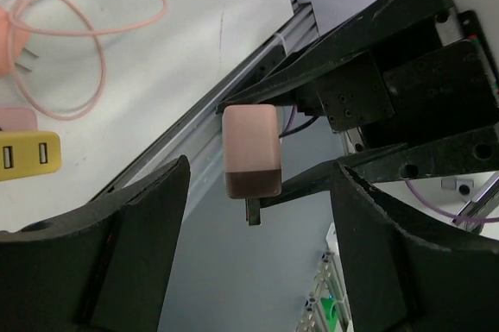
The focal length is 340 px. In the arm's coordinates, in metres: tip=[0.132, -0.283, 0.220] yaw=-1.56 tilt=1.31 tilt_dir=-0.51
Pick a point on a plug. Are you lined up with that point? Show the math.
Plug: at (30, 153)
Spot straight below the gripper: (235, 166)
Gap right in the image ~ -0.027 m
Gap up in the image ~ 0.006 m
Image right, in the arm's axes = (cos(yaw), sin(yaw)) = (cos(-1.56), sin(-1.56)) = (0.011, -1.000)
Image up, in the arm's axes = (-sin(yaw), cos(yaw)) = (1.000, 0.011)
Move = gap right * image right + gap up * image up = -0.027 * (0.011, -1.000) + 0.006 * (1.000, 0.011) = (0.006, 0.027) m
Target = tip + move = (0.132, -0.283) + (0.006, 0.027) = (0.138, -0.256) m
Distance to move = sqrt(0.006**2 + 0.027**2) = 0.028 m
Lined up (within 0.02 m)? 0.028 >= 0.02, so no
